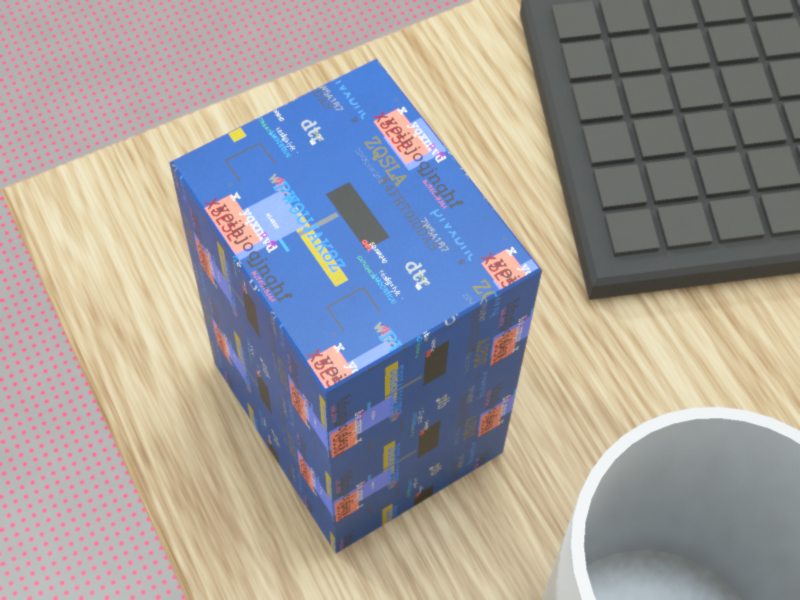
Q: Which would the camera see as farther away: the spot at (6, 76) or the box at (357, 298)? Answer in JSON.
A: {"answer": "spot at (6, 76)"}
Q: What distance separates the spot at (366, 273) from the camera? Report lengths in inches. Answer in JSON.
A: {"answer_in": 14.5}
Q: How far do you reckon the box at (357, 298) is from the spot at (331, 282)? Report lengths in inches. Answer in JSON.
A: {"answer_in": 0.3}
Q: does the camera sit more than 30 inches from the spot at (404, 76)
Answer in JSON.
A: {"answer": false}
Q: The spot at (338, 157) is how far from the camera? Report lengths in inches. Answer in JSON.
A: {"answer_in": 15.1}
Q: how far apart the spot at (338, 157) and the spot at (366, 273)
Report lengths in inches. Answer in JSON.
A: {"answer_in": 1.4}
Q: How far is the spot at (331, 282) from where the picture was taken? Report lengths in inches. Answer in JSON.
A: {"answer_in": 14.4}
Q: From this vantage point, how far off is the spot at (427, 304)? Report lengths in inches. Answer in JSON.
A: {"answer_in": 14.3}
